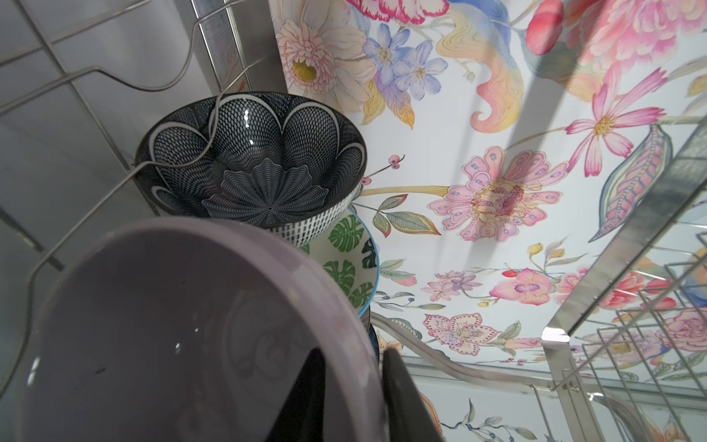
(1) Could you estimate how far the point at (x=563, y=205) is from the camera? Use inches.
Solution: 13.8 in or so.
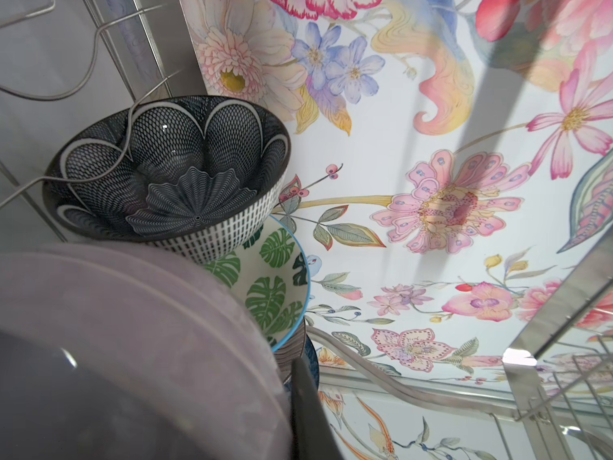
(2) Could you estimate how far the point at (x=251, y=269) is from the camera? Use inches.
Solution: 8.6 in or so.
